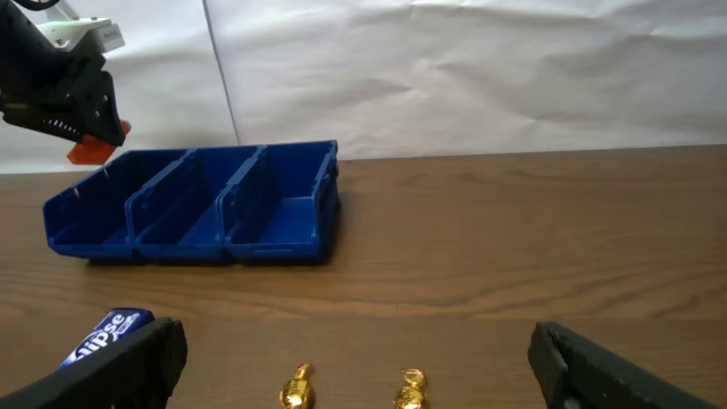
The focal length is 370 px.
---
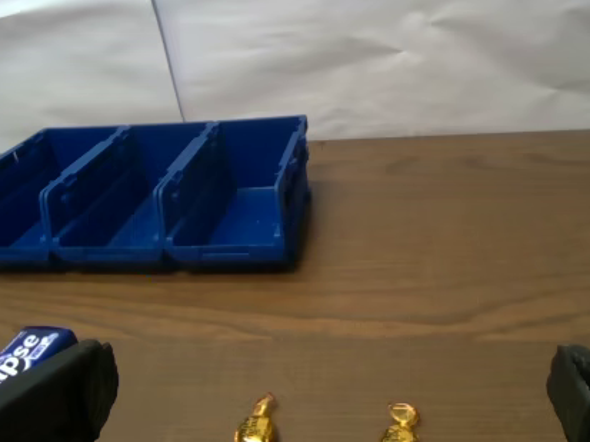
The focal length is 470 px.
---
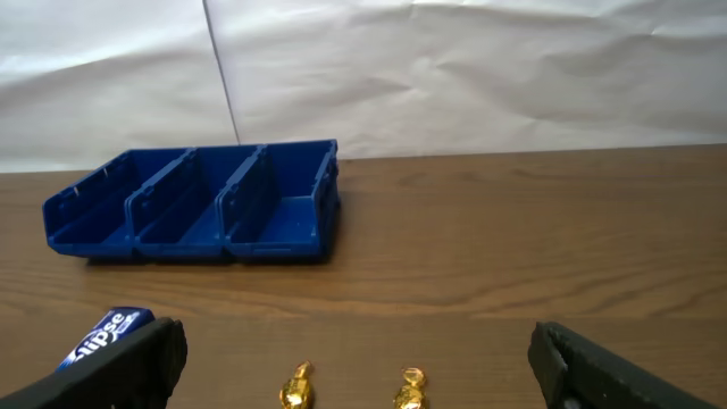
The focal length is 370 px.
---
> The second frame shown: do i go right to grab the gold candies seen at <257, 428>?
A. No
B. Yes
A
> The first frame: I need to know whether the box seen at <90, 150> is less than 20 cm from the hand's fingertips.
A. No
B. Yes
A
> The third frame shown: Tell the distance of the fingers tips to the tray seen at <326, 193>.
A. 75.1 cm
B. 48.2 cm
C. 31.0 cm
C
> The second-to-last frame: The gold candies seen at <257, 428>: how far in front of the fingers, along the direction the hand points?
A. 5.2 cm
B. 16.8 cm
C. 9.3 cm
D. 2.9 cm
C
